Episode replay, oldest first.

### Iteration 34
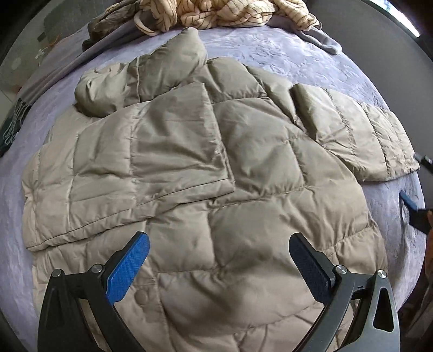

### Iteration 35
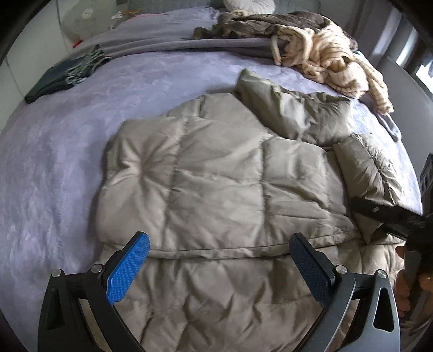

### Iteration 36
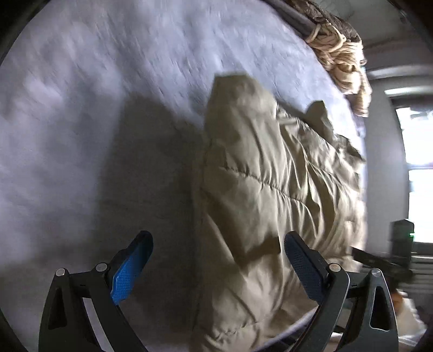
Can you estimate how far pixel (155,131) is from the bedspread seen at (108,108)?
44 millimeters
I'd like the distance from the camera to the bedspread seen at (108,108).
That's 97 millimeters.
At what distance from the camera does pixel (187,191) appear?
About 136 millimeters from the camera.
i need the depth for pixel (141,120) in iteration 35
Looks like 190 millimeters.
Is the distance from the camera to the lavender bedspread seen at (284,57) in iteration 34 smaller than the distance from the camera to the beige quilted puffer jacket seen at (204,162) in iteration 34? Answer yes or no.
No.
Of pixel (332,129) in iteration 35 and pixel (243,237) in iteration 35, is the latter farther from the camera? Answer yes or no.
No.
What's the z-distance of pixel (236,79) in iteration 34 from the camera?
It's about 184 millimeters away.
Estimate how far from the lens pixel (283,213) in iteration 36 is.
The camera is 122 millimeters from pixel (283,213) in iteration 36.
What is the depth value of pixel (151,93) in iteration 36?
Maybe 116 millimeters.
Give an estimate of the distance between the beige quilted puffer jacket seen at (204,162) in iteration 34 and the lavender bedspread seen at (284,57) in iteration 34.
About 302 millimeters apart.
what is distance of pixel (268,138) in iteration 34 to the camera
Close to 165 millimeters.
